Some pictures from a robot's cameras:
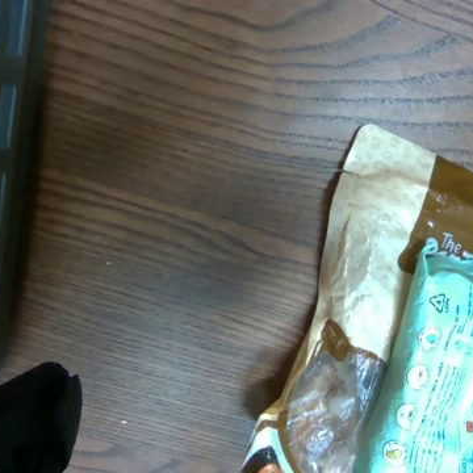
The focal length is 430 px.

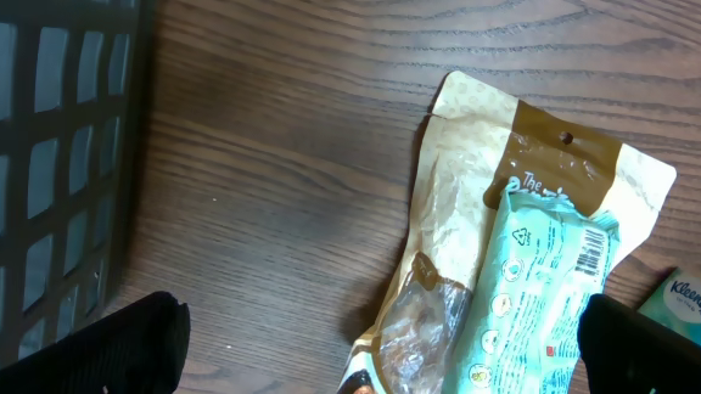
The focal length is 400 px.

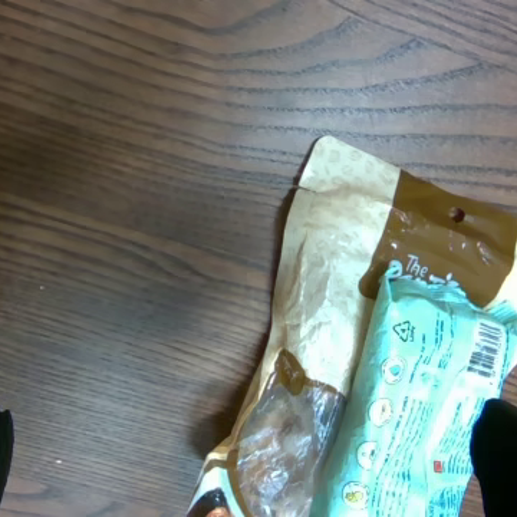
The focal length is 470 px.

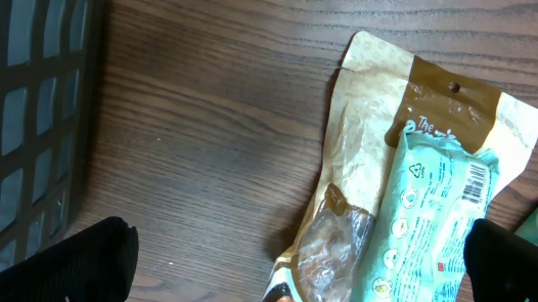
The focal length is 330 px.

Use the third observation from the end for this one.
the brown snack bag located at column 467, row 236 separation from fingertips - 128 mm.
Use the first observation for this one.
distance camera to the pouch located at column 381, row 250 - 211 mm.
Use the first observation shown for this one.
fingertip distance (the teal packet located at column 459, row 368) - 145 mm.
